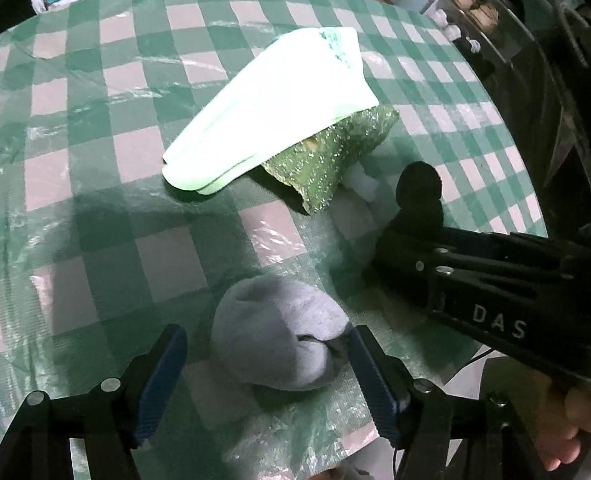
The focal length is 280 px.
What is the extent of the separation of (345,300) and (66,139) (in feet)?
0.64

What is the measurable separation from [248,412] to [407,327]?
0.356 feet

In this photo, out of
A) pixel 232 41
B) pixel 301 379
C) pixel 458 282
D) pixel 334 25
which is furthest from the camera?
pixel 334 25

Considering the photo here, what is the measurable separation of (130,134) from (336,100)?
0.12 metres

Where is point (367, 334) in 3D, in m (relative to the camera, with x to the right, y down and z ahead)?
(0.029, 0.037, 0.105)

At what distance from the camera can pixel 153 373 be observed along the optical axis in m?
0.07

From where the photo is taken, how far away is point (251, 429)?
115 mm

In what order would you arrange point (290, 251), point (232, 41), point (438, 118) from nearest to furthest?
point (290, 251), point (232, 41), point (438, 118)

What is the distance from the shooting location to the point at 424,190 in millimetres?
156

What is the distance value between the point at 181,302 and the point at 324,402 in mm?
91

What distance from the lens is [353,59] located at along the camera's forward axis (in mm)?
172

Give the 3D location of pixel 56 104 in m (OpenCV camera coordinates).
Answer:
(-0.152, -0.093, 0.119)

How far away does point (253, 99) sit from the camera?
0.14 meters

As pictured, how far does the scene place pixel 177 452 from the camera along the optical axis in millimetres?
99

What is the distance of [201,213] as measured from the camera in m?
0.15

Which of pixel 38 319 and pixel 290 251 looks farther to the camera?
pixel 290 251

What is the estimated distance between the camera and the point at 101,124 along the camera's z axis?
0.436 feet

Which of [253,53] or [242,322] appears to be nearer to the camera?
[242,322]

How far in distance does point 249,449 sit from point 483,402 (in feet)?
0.35

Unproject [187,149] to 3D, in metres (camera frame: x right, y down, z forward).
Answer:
(-0.051, -0.045, 0.124)

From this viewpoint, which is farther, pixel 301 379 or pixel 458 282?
pixel 301 379

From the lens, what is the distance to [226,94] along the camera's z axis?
0.459 feet

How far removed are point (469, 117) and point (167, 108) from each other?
33.6cm
